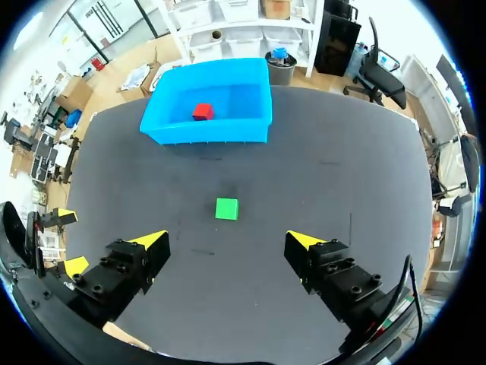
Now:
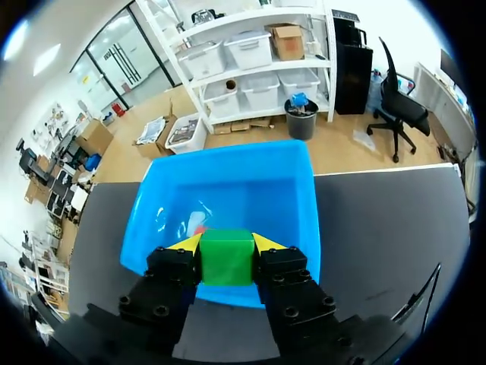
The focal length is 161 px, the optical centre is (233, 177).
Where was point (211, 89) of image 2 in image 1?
[197, 38]
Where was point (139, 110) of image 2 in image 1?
[119, 62]
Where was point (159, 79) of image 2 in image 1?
[141, 30]
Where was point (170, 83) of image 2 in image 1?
[153, 34]
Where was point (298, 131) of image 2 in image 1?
[276, 78]
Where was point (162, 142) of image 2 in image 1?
[147, 86]
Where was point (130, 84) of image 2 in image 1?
[112, 37]
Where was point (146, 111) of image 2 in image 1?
[127, 62]
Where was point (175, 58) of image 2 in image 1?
[165, 10]
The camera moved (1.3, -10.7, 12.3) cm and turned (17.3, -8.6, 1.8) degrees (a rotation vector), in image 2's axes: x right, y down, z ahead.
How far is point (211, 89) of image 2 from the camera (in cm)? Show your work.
Match in image 1: (197, 38)
Lens distortion: too large to triangulate
Estimated depth: about 120.9 cm
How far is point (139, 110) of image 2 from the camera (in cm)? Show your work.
Match in image 1: (119, 62)
Lens distortion: too large to triangulate
Estimated depth: about 266.6 cm
